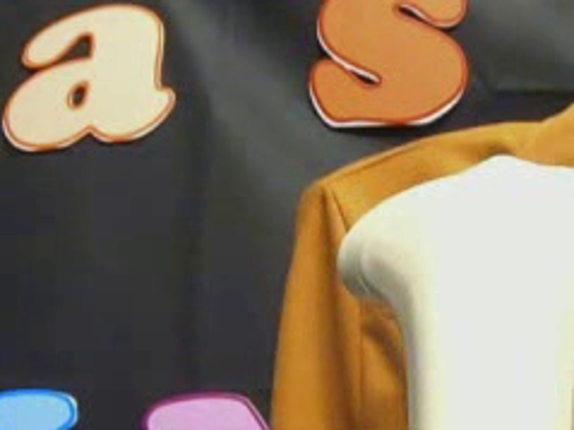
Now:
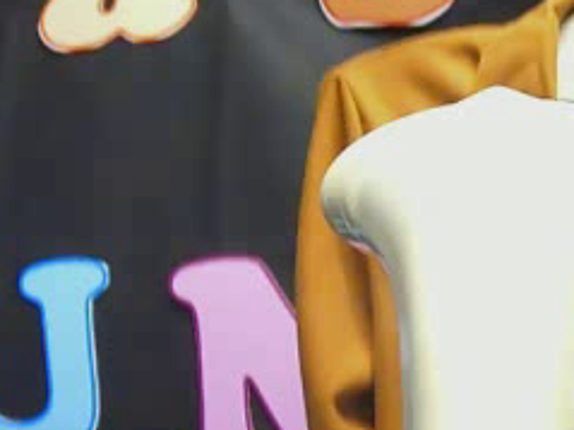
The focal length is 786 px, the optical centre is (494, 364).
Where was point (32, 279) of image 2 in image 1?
out of view
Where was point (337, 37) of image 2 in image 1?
[332, 139]
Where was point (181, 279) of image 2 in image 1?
[157, 418]
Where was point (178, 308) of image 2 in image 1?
out of view
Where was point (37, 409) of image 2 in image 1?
out of view
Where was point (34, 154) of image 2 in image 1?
out of view
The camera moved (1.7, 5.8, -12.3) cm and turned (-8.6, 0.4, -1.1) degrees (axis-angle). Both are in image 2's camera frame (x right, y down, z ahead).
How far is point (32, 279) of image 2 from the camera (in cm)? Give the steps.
Match in image 1: out of view, so can't triangulate
Depth by eye ≈ 92.7 cm
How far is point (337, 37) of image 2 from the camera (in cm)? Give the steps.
Match in image 1: (332, 139)
Lens distortion: too large to triangulate
Depth by eye ≈ 96.9 cm
